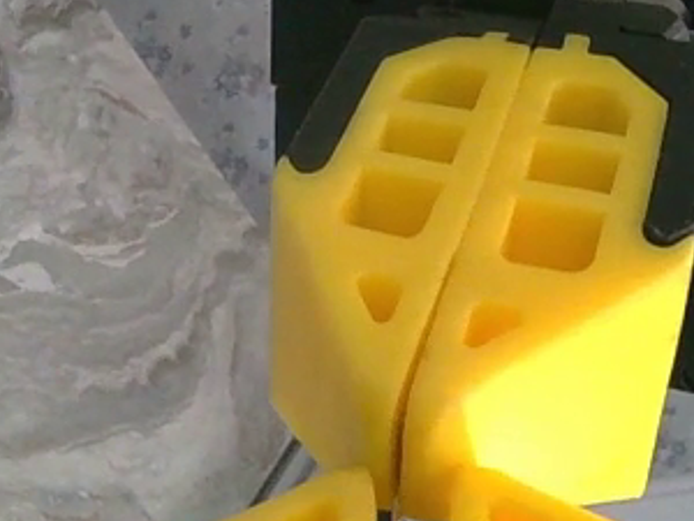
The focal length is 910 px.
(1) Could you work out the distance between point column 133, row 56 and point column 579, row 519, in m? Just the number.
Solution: 0.694
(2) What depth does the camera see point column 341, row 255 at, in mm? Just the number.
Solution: 100
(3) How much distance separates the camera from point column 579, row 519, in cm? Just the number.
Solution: 7.9
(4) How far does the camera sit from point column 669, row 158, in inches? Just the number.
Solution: 4.2
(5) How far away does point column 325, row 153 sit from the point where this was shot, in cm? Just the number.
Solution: 11.2
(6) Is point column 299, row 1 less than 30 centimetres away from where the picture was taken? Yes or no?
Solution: Yes
